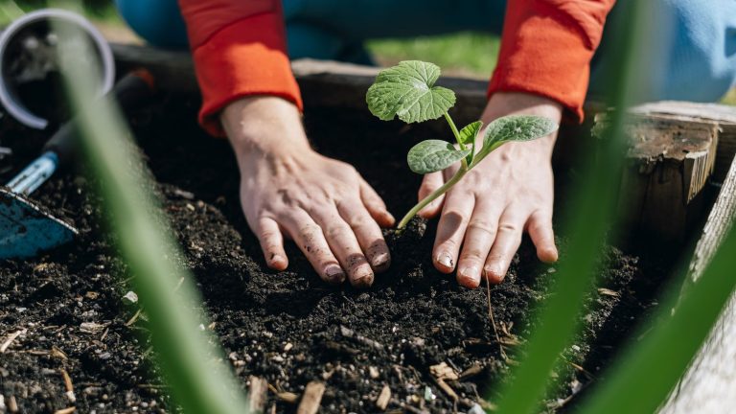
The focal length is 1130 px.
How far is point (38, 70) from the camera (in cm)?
143.4
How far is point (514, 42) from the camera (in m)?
1.206
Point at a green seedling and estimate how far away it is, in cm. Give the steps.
Location: (430, 104)
Endpoints: (369, 89), (540, 137)
Span in pixels = sqrt((540 - 369)^2 + (137 - 89)^2) = 178 px
Real span ≈ 16.0 cm
Depth = focal length * real span / span in pixels = 1130 * 16.0 / 178 = 101.6 cm
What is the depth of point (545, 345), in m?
0.555
